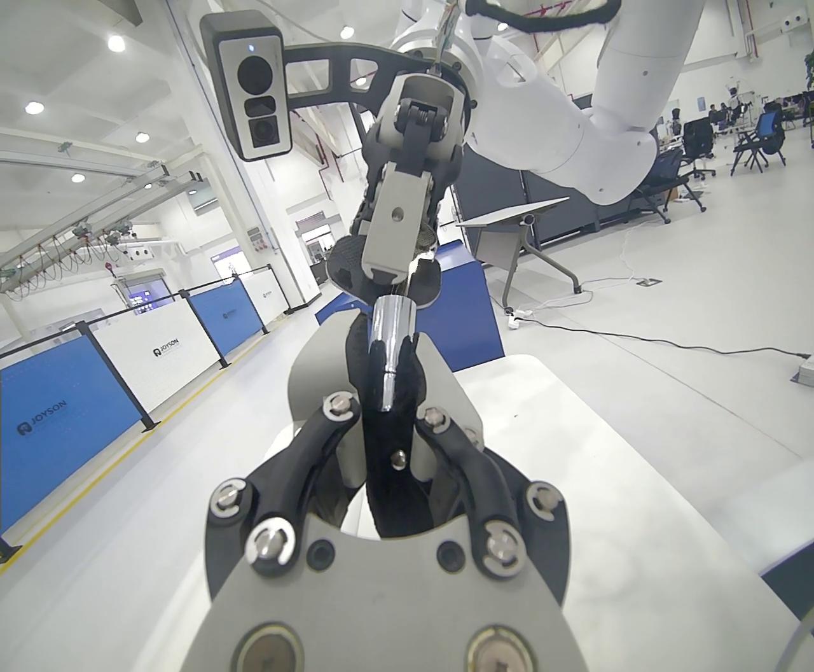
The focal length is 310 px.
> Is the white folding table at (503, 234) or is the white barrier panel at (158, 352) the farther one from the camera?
The white barrier panel.
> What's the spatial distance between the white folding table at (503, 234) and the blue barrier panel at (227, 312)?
165.7 in.
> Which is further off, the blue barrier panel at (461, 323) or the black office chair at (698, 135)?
The black office chair.
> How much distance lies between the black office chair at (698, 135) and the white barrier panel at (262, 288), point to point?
279.2 in.
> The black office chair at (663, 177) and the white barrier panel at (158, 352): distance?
243.3 in.
